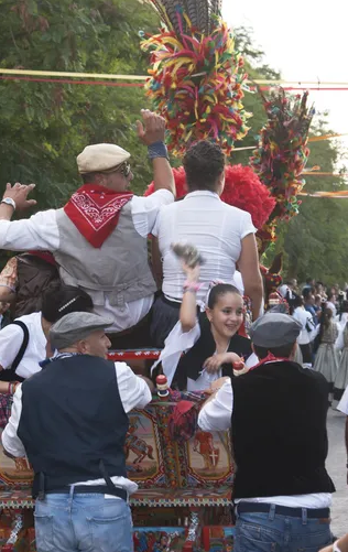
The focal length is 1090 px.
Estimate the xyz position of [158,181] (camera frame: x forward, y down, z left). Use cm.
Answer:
(609, -53, 9)

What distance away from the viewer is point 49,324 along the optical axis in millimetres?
5543

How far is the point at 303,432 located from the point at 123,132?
1222 centimetres

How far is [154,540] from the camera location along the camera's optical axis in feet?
17.4

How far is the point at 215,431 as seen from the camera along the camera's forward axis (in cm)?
489

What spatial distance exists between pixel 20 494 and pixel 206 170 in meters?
1.91

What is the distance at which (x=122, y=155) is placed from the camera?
5860mm

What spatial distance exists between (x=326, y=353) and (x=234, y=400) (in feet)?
51.5

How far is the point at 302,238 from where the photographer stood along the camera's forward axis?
37243mm

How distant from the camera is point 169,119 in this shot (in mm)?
7596

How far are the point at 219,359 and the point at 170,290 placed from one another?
0.57 meters

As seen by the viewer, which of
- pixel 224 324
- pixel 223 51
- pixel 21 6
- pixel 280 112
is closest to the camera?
pixel 224 324

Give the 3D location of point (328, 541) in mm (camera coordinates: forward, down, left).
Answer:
(4489, 1089, -635)

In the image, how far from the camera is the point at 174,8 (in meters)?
7.53

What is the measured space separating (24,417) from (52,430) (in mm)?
151

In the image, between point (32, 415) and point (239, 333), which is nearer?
point (32, 415)

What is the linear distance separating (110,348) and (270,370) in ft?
5.65

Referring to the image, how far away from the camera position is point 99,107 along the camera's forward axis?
1610 cm

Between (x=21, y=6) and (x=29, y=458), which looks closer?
(x=29, y=458)

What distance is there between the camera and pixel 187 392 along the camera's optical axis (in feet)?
17.2

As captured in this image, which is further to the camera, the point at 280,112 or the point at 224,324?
the point at 280,112

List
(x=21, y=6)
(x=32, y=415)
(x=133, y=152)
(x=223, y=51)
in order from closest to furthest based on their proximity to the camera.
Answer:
1. (x=32, y=415)
2. (x=223, y=51)
3. (x=21, y=6)
4. (x=133, y=152)

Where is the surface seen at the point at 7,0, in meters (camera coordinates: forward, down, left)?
(13.82, -3.48, 2.11)
